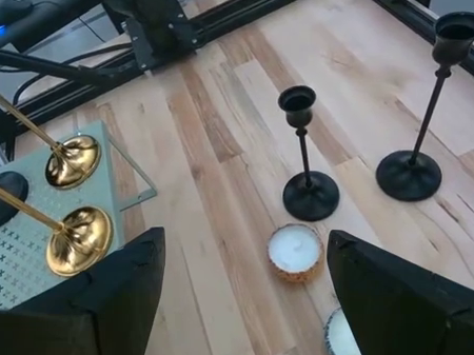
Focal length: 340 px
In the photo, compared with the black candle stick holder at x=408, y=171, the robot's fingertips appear lower.
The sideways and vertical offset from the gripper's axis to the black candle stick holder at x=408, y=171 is 211 mm to the right and 67 mm down.
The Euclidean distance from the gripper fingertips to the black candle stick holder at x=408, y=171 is 355 mm.
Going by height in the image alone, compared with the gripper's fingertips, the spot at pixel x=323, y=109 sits higher.
